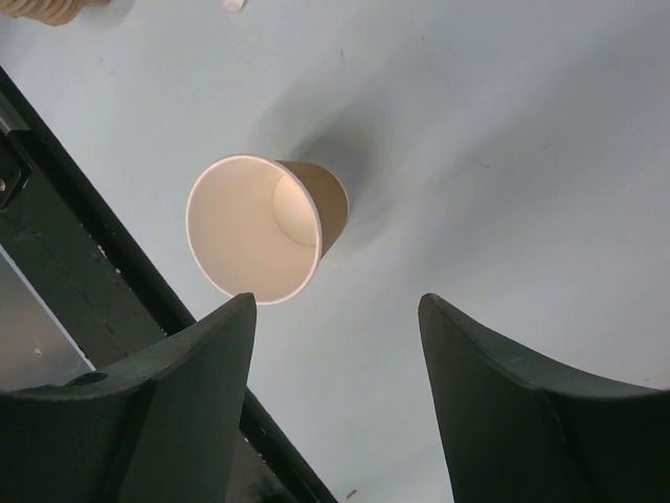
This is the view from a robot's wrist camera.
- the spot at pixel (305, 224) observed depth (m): 0.322
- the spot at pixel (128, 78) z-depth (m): 0.342
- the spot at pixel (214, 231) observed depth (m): 0.259
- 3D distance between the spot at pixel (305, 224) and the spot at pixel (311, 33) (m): 0.137
